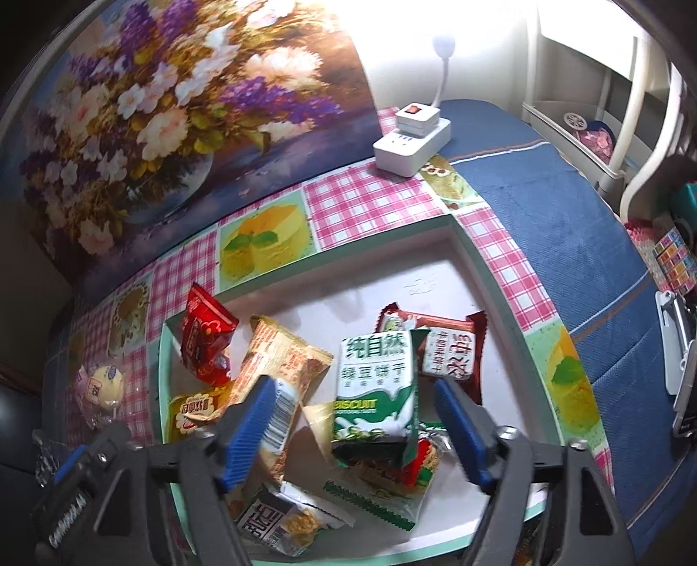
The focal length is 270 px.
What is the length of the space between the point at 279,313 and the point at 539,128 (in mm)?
509

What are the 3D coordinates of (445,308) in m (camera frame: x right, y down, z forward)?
(0.072, 0.001, 0.198)

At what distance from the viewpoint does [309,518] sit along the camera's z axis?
0.403ft

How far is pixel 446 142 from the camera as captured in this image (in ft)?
0.927

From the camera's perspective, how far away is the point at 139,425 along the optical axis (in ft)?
0.712

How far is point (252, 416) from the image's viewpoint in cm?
8.3

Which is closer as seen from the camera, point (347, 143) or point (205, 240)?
point (347, 143)

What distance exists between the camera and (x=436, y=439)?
147mm

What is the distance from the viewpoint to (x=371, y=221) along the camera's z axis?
251mm

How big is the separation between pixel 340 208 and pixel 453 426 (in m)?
0.240

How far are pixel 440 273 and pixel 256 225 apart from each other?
8.29 inches

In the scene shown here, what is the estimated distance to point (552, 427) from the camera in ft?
0.405

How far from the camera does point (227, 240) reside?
0.291m

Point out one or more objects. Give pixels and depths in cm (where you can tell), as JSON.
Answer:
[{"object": "flower painting", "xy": [153, 109]}, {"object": "green-and-white biscuit packet", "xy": [375, 392], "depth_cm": 13.1}, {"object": "yellow packet", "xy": [192, 410], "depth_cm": 16.1}, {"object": "tan patterned packet", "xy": [279, 370], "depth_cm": 15.2}, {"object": "tray", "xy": [501, 305], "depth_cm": 16.8}, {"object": "black-and-white packet", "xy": [279, 523], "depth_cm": 12.6}]

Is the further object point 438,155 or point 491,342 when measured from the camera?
point 438,155

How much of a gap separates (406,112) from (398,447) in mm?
317

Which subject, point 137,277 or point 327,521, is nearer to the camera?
point 327,521

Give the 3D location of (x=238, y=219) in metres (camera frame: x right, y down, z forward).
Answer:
(-0.144, -0.110, 0.303)
